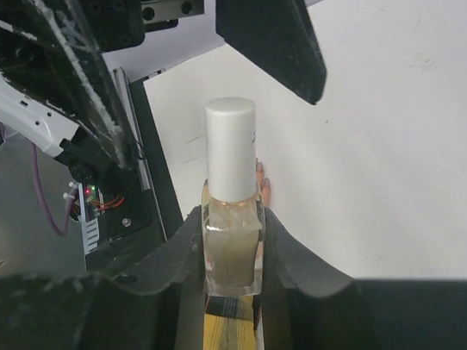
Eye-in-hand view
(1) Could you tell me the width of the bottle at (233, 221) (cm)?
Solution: About 1.9 centimetres.
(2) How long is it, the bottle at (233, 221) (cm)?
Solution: I make the bottle at (233, 221) about 6.7 centimetres.
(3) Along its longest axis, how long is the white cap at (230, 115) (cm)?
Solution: Somewhere around 3.2 centimetres.
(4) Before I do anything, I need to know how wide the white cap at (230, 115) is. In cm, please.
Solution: 1.5 centimetres wide.
